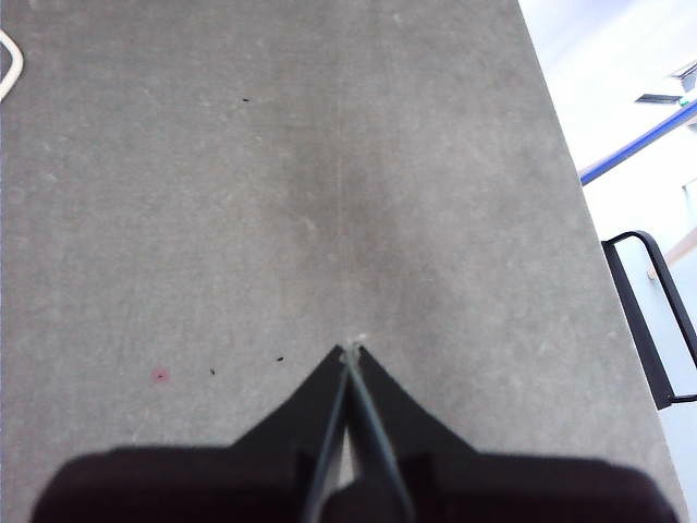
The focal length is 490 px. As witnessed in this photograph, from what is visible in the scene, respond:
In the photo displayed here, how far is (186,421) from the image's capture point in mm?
357

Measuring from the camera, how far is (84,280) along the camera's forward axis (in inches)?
14.35

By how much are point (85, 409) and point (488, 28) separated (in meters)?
0.589

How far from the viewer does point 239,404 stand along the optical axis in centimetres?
37.3

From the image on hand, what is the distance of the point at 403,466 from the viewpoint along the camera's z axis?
7.1 centimetres

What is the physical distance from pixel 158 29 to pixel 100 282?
245 millimetres

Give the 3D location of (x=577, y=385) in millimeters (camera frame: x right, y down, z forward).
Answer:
(214, 122, 479)

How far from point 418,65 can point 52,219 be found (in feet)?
1.294

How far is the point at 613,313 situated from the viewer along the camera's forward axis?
523 millimetres

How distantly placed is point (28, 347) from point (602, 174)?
1020mm

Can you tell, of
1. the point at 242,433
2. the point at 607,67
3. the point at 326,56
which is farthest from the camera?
the point at 607,67

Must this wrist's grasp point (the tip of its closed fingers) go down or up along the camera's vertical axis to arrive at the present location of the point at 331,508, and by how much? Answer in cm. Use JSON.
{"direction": "down", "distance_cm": 2.5}

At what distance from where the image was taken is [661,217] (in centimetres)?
178.4

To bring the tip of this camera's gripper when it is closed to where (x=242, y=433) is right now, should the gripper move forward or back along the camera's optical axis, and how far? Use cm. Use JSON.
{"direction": "forward", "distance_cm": 23.4}

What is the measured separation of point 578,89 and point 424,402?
99.3 cm

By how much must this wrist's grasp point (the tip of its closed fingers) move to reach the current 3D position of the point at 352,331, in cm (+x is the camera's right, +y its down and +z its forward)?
(-0.4, 3.6, 28.8)

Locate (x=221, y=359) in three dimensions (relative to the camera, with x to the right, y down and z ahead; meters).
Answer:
(-0.105, 0.076, 0.379)

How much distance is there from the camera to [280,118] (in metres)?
0.468

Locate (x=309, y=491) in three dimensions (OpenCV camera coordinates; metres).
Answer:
(-0.007, 0.034, 0.072)

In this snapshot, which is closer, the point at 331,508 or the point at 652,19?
the point at 331,508

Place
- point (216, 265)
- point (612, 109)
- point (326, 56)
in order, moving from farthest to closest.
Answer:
point (612, 109) > point (326, 56) > point (216, 265)

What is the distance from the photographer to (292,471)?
5.6 centimetres

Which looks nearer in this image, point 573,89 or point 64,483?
point 64,483

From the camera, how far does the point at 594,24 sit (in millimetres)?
915

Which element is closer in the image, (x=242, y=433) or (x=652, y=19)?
(x=242, y=433)

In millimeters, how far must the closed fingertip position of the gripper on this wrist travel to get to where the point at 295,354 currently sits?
275

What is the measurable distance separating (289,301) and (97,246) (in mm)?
152
